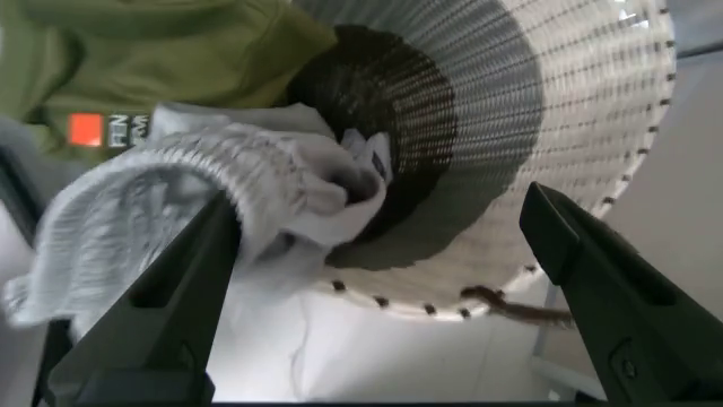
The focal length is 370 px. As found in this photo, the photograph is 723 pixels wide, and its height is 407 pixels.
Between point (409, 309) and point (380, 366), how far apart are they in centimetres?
56.2

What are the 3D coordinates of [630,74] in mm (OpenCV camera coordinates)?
(306, -144, 405)

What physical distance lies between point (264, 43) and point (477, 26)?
391 millimetres

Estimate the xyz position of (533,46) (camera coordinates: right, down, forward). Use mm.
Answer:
(225, -200, 465)

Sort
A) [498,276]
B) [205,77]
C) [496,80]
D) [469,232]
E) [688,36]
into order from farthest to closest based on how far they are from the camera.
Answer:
[688,36] → [496,80] → [469,232] → [498,276] → [205,77]

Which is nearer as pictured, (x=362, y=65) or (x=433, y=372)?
(x=362, y=65)

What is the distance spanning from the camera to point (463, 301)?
0.27 m

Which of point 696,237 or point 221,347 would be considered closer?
point 221,347

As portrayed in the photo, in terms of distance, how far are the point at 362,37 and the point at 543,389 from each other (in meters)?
0.96

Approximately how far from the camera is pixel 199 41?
0.17 meters

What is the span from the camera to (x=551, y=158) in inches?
17.26

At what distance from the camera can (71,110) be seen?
0.548 feet

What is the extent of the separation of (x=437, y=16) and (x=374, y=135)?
0.24 meters

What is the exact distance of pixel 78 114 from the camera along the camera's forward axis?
0.554ft

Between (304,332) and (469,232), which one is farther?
(304,332)

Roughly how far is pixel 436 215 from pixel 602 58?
0.897 feet

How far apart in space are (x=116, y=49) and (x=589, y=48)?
18.87 inches

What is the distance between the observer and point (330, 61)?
1.944 feet

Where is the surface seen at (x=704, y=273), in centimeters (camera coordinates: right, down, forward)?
(67.3, 13.7, 69.9)

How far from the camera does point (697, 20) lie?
0.98 metres

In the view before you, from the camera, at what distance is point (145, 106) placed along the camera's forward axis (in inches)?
6.88

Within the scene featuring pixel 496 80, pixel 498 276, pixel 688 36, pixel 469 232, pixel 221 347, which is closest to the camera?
pixel 498 276

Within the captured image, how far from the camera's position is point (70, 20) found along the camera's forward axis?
0.489 feet
